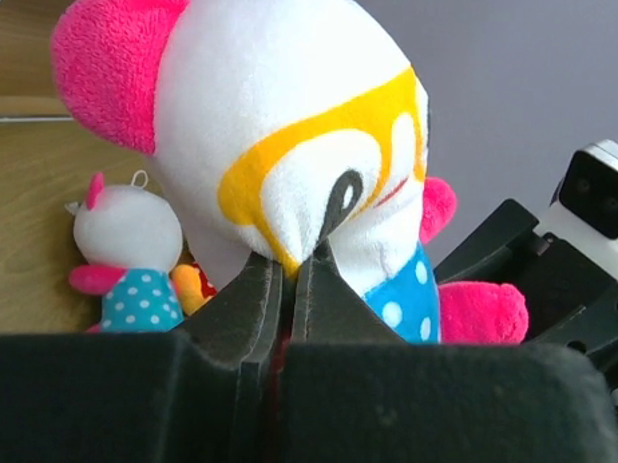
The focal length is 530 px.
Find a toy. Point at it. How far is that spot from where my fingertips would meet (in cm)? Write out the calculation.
Where the fingertips would meet: pixel (298, 243), depth ≈ 14.9 cm
Toy: pixel (127, 234), depth ≈ 52.3 cm
Ahead = object depth - fingertip depth = 52.3 - 14.9 = 37.4 cm
Right of the fingertips ≈ -18.7 cm
Down from the fingertips ≈ 3.9 cm
Total distance = √(ahead² + right² + down²) = √(37.4² + (-18.7)² + 3.9²) = 42.0 cm
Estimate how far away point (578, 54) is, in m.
0.626
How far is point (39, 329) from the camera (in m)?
0.482
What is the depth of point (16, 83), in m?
0.553
